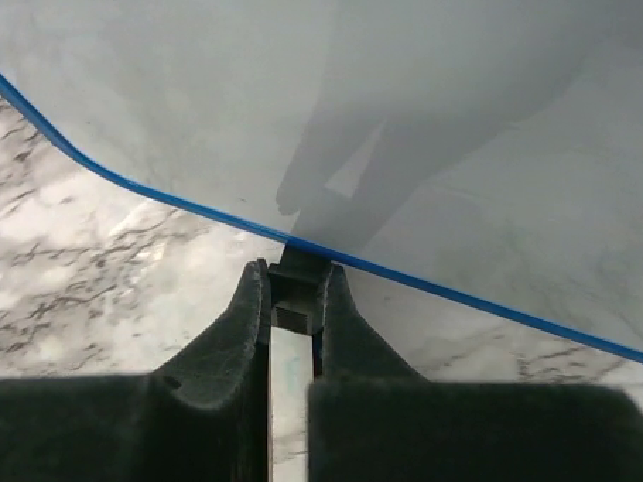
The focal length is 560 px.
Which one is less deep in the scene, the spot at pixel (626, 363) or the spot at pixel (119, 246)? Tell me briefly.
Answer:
The spot at pixel (626, 363) is nearer the lens.
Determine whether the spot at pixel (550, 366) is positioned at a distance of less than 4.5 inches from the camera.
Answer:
No.
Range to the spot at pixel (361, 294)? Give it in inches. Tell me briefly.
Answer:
It's roughly 6.4 inches from the lens.
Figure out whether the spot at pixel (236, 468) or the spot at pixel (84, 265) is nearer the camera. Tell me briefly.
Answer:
The spot at pixel (236, 468) is in front.
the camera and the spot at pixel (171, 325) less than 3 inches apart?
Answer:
No.
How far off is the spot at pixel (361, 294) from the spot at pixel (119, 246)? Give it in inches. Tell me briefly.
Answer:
3.1 inches or so.
